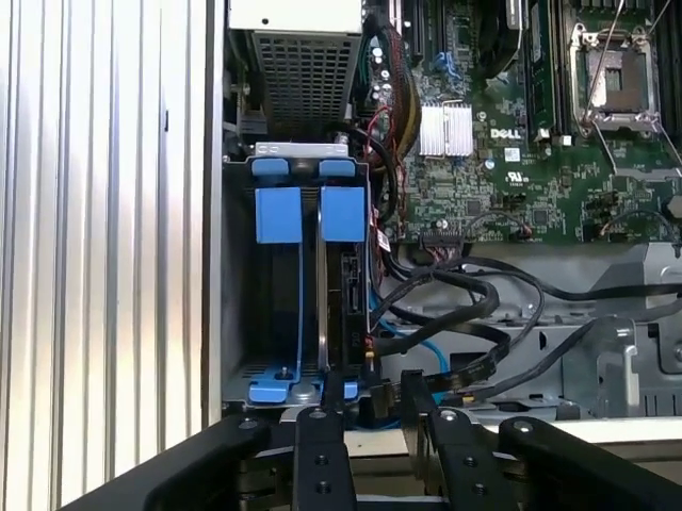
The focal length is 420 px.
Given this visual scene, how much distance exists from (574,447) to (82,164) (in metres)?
0.38

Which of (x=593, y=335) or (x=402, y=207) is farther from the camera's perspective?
(x=402, y=207)

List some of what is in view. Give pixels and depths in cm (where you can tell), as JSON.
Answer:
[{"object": "disk", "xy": [341, 213], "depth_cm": 19.9}, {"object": "blue wire", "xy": [441, 359]}]

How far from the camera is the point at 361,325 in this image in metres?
0.20

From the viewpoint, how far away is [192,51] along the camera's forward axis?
0.36m

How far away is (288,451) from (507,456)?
0.06m

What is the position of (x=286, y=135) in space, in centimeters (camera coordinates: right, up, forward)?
(-4.1, 9.6, 32.1)

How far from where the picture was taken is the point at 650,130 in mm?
356

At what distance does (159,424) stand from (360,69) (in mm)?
314

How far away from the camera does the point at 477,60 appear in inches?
13.80

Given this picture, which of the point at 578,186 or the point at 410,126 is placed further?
the point at 578,186

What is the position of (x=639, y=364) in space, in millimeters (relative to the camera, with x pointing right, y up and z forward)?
(191, -66, 266)

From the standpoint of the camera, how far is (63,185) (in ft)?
1.09

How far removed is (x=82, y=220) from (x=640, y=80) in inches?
19.17

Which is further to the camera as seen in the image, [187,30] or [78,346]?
[187,30]

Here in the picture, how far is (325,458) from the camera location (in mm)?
92

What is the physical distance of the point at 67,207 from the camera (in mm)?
333

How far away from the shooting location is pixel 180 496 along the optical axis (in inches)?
3.38
